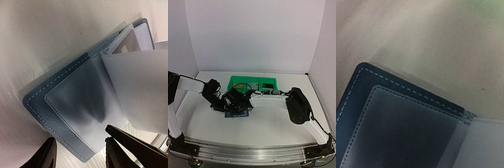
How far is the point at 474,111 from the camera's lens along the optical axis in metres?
0.109

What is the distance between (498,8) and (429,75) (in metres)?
0.056

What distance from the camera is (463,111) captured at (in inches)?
4.19

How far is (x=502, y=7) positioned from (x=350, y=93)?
9.6 centimetres

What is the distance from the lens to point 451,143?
102 millimetres

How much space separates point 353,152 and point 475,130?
6.1 cm

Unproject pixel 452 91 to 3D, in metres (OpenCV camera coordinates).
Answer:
(0.016, 0.004, 0.113)

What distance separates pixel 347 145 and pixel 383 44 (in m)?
0.057

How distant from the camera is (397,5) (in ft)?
0.418

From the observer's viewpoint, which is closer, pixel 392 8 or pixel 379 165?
pixel 379 165

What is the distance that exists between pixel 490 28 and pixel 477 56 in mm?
19

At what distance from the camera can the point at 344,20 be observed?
0.425 ft

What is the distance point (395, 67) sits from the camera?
0.119 metres

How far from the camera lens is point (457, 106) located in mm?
107

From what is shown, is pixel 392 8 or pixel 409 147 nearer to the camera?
pixel 409 147

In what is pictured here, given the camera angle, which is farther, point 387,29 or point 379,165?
point 387,29

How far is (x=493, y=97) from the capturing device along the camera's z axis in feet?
0.360

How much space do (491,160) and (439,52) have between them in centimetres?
6.0

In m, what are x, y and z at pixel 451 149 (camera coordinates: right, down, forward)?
(0.014, 0.030, 0.101)

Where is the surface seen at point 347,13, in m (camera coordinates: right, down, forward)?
(-0.044, -0.044, 0.130)

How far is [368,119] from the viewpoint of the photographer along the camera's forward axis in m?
0.108
